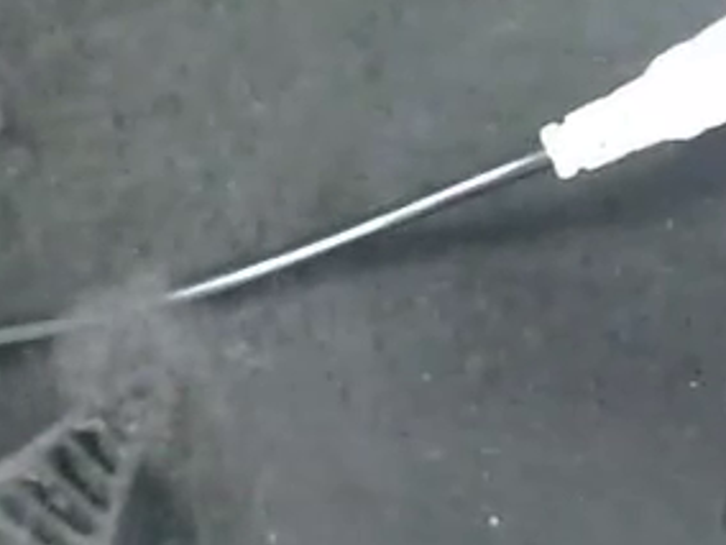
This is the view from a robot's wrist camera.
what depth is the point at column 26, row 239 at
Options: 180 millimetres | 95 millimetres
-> 180 millimetres
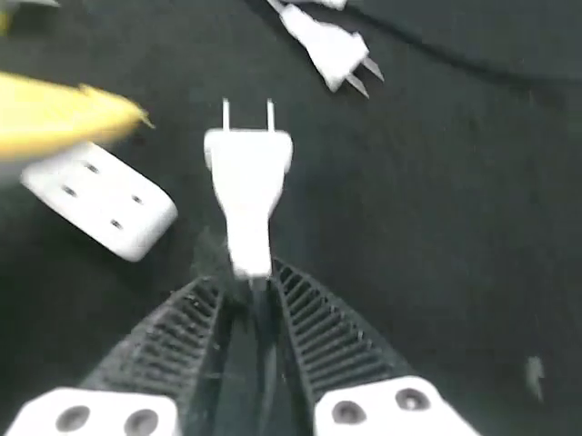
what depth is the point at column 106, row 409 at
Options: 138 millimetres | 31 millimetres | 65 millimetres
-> 65 millimetres
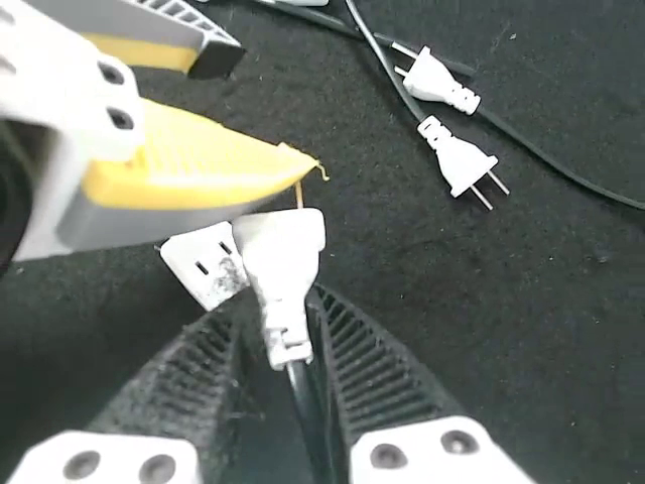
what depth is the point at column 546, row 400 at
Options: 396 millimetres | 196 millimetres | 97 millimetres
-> 196 millimetres
